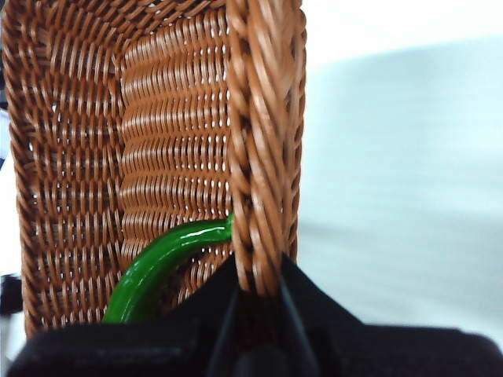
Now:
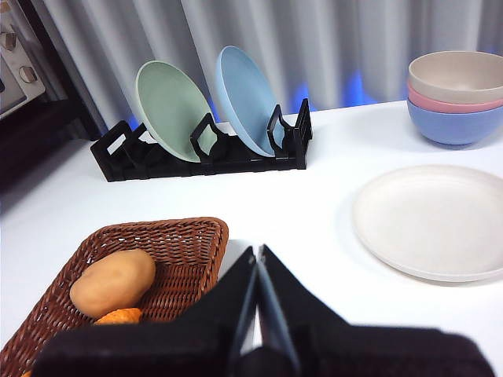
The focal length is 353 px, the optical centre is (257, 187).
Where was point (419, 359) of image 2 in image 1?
on the gripper
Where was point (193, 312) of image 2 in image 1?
on the gripper
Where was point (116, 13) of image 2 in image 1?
out of view
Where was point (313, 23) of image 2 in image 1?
out of view
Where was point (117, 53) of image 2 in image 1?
out of view
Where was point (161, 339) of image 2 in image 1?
on the gripper
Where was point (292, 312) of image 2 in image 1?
on the gripper
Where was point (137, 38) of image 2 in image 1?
out of view
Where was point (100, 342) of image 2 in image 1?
on the gripper
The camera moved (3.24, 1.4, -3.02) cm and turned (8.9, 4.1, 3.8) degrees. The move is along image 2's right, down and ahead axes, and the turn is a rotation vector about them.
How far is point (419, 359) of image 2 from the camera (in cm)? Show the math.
Match in image 1: it moves with the camera, so can't triangulate
Depth by eye ~ 5.3 cm
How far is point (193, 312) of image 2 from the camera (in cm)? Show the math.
Match in image 1: it moves with the camera, so can't triangulate
Depth by eye ~ 8.5 cm
